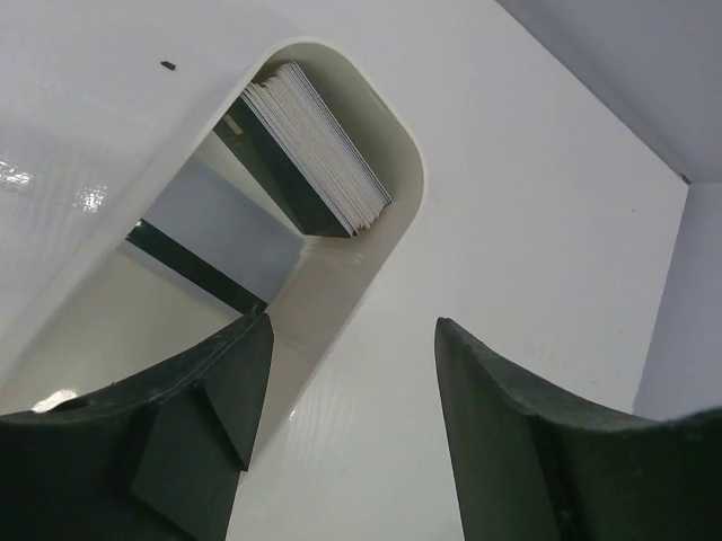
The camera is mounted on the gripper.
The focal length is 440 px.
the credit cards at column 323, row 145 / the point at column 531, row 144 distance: 251 mm
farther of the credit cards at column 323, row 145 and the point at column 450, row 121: The point at column 450, row 121
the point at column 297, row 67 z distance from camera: 190 mm
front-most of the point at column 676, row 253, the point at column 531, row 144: The point at column 531, row 144
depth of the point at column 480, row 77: 338 mm
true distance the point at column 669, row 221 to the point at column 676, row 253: 81 mm
